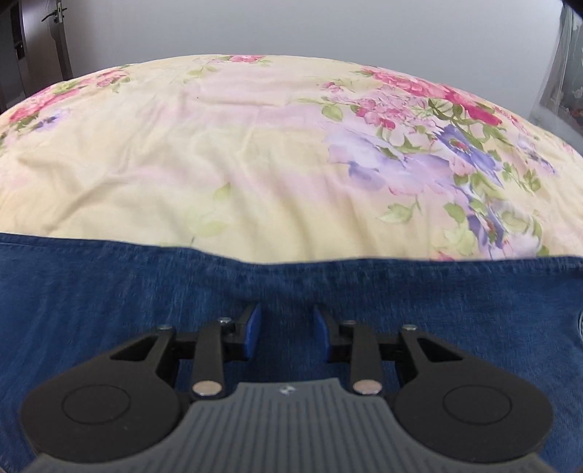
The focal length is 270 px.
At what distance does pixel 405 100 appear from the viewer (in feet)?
1.090

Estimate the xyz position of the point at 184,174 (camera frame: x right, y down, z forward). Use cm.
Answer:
(-8.8, -5.9, 21.4)

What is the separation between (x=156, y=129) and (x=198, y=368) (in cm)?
27.7

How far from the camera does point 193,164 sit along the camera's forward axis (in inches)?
8.76

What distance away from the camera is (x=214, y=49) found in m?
1.279

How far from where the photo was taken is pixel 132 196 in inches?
7.74

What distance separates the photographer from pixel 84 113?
0.300 m

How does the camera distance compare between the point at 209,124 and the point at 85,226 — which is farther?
the point at 209,124

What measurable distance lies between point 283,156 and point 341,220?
0.084 meters

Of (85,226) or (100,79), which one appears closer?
(85,226)

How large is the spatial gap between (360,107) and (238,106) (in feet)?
0.486

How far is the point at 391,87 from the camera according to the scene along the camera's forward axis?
358 mm

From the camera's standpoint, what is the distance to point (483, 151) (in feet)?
0.930

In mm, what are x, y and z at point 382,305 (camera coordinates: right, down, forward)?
(53, 35, 146)

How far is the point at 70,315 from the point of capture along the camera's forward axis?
0.130m

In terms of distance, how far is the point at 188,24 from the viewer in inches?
45.22

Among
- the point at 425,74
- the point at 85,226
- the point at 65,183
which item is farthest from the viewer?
the point at 425,74

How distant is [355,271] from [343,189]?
76mm

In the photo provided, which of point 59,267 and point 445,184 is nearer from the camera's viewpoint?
point 59,267

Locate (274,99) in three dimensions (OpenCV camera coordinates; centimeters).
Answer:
(-1.8, -17.8, 30.1)

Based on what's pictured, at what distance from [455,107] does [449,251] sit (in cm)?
31.6

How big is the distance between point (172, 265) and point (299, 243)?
84mm

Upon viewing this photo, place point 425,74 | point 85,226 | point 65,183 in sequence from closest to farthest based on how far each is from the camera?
point 85,226
point 65,183
point 425,74
